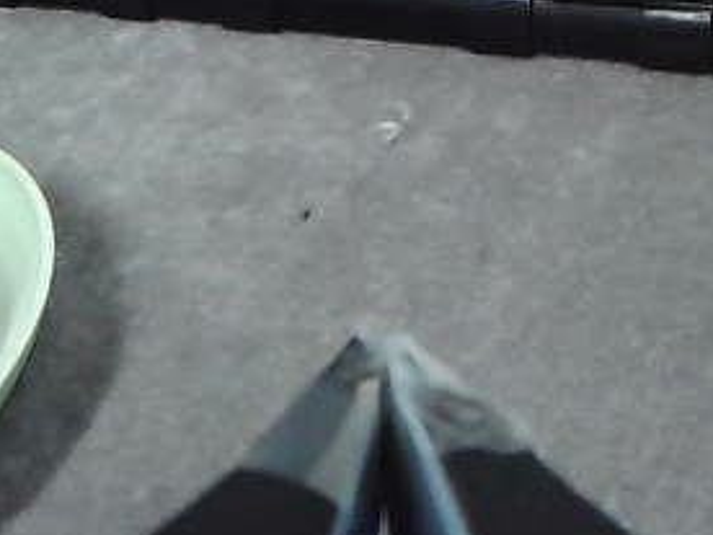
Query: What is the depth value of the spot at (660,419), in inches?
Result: ~10.7 inches.
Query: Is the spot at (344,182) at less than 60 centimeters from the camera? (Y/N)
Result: Y.
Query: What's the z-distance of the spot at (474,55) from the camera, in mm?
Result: ~402 millimeters.
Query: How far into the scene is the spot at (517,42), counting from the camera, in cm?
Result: ~39.5 centimeters.
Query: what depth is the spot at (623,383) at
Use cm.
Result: ~28.1 centimeters.
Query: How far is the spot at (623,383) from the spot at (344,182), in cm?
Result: ~11.5 centimeters.
